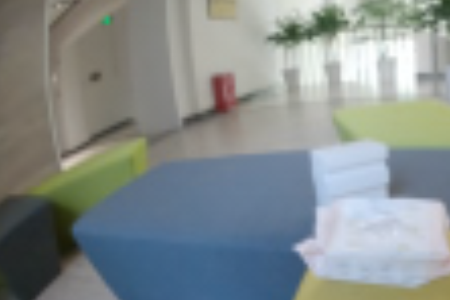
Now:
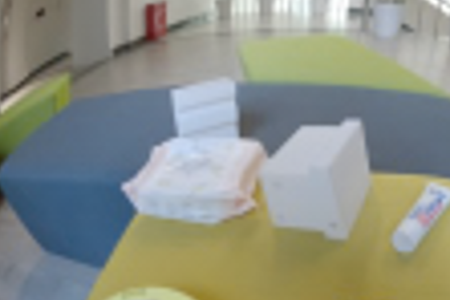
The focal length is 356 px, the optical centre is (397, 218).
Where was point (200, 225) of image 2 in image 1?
[399, 288]
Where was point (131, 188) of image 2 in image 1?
[310, 249]
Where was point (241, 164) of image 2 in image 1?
[435, 224]
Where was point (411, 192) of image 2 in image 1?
out of view
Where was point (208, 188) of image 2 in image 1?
[412, 249]
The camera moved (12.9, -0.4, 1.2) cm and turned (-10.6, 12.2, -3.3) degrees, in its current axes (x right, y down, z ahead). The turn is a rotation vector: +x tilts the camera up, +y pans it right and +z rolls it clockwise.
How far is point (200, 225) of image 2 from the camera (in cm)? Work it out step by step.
Same point in image 1: (399, 288)
Lens distortion: too large to triangulate
Estimated depth ≈ 32.1 cm
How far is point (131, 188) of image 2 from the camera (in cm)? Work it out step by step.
Same point in image 1: (310, 249)
Lens distortion: too large to triangulate
Estimated depth ≈ 29.3 cm
